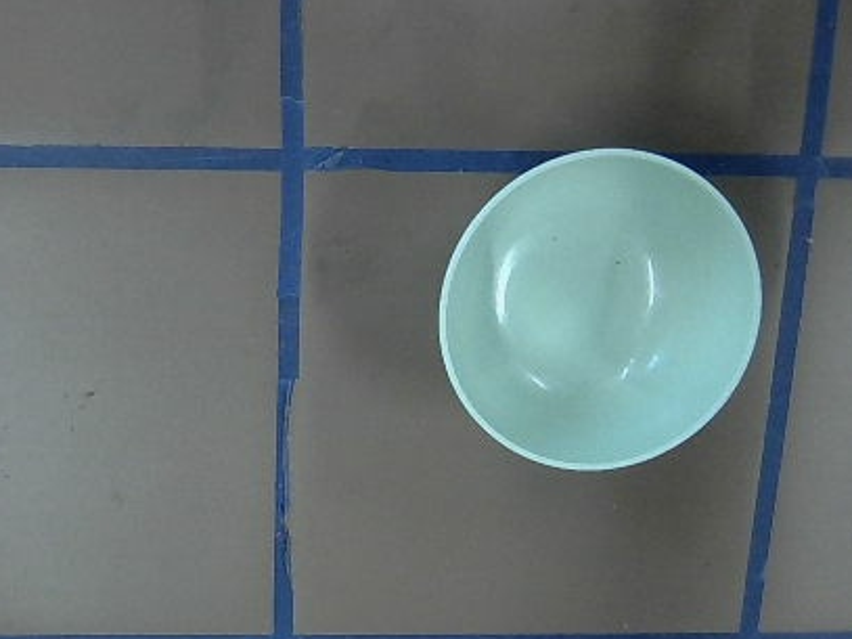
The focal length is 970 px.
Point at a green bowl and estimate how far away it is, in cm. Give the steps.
Position in the image: (601, 292)
Endpoints: (600, 149), (600, 468)
Span in the image = 468 − 149 = 319 px
Actual span ≈ 13.4 cm
Distance from the camera = focal length × actual span / span in the image = 970 × 13.4 / 319 = 40.7 cm
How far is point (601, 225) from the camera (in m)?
0.44
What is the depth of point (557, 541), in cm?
48.6
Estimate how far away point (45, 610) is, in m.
0.48
